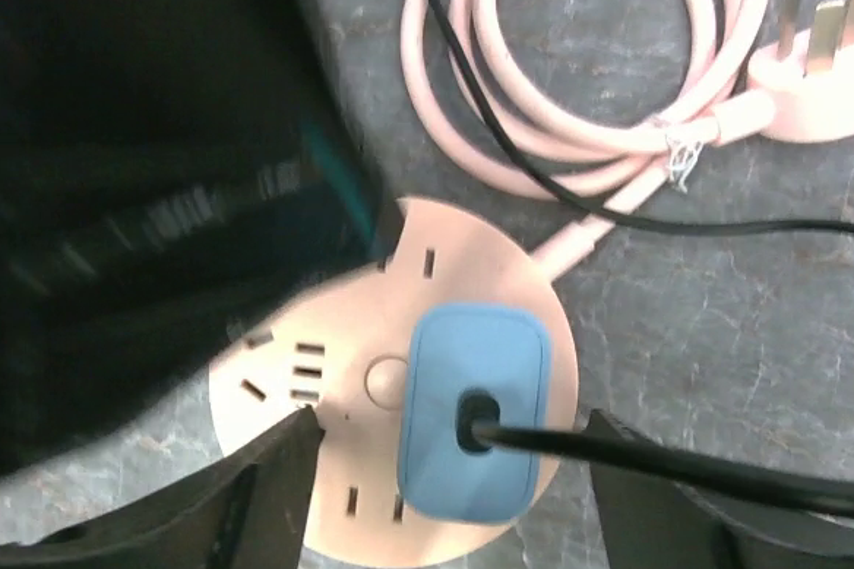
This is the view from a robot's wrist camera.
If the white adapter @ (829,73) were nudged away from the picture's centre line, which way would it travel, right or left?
Right
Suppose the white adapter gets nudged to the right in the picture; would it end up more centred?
No
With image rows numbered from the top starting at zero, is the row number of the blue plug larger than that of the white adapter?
Yes
